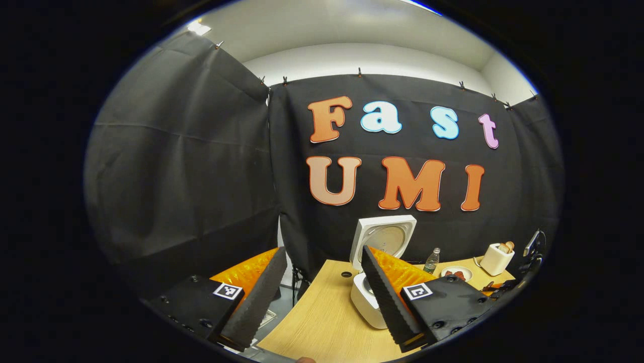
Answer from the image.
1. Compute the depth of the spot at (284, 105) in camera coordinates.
~0.985 meters
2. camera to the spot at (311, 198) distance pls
~0.995 meters
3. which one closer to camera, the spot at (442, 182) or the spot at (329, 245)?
The spot at (442, 182)
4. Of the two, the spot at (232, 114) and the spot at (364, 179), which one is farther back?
The spot at (364, 179)
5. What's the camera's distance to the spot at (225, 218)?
~0.579 meters
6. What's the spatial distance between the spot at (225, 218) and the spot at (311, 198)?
~0.542 meters
